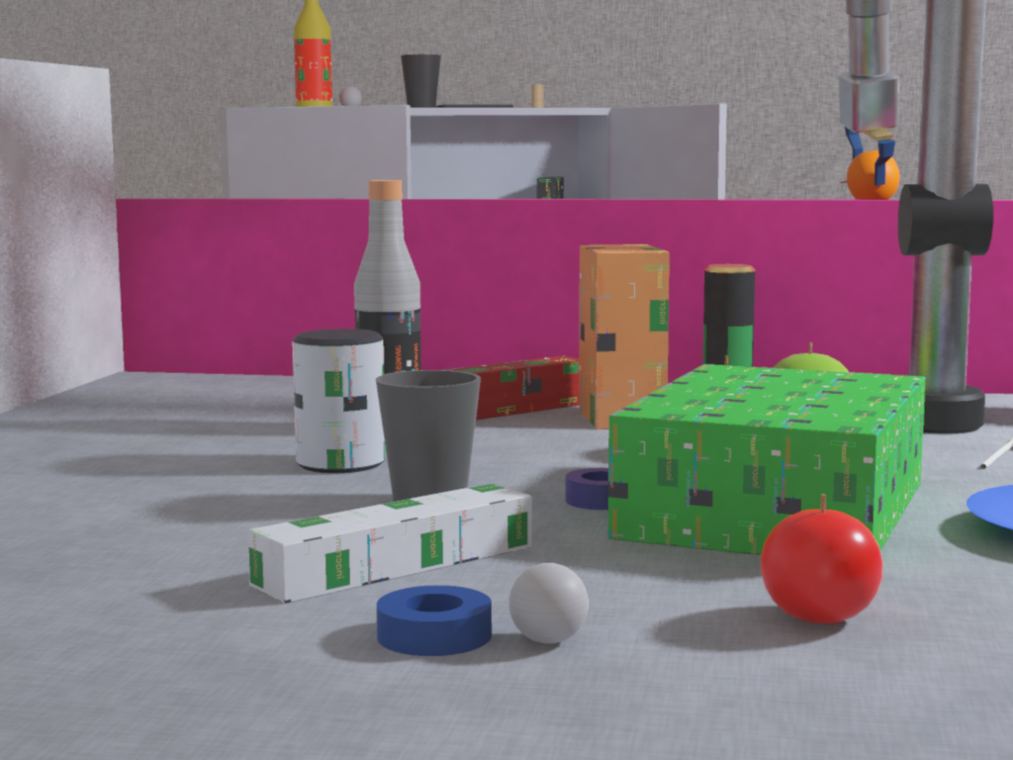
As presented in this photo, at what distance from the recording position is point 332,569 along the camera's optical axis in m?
0.865

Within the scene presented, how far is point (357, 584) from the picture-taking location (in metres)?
0.877

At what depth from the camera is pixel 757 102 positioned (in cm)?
405.3

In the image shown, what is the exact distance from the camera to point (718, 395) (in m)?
1.038

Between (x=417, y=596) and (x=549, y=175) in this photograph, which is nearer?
(x=417, y=596)

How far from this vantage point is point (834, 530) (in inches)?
31.00

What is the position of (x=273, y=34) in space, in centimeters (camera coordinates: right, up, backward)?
(-78.0, 115.7, -484.5)

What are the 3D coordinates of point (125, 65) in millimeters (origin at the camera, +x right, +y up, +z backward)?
(-1367, 1126, -5190)

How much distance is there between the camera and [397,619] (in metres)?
0.763

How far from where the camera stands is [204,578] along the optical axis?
89.8 centimetres

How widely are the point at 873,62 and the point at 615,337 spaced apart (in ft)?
1.781

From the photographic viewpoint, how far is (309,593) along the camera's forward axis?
2.810 ft

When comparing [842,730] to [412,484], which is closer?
[842,730]

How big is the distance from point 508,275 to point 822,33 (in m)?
2.571

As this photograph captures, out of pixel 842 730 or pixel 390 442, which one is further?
pixel 390 442

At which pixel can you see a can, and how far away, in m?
(337, 400), 1.164 m

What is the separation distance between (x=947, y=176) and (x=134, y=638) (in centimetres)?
84.6

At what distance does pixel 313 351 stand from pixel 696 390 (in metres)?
0.313
